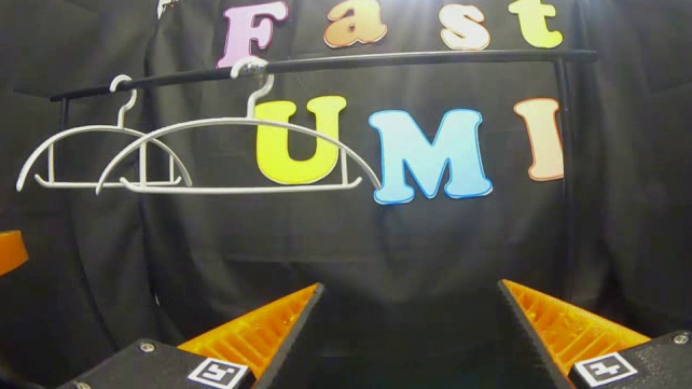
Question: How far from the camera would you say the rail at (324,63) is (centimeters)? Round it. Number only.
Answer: 40

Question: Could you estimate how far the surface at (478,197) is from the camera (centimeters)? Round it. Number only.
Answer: 90

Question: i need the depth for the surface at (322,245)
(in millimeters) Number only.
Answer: 932

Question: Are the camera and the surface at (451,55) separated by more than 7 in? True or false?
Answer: True

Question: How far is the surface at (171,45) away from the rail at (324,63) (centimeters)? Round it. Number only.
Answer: 114

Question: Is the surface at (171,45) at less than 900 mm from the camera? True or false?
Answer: False

